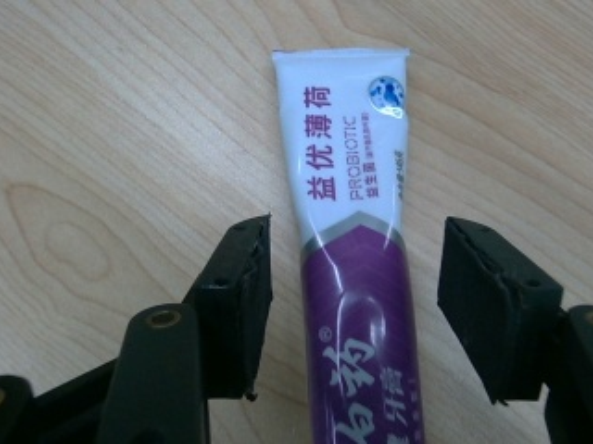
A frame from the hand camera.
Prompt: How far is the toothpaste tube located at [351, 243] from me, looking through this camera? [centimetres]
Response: Estimated at 10.7 centimetres.

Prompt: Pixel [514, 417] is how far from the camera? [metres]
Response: About 0.118 metres.

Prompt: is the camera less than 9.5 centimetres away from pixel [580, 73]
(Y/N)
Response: N.

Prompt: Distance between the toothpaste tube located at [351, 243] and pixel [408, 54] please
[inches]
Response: roughly 2.8 inches

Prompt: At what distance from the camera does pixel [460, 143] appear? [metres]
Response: 0.136 metres.

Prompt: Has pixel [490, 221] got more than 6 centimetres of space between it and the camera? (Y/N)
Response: Y.

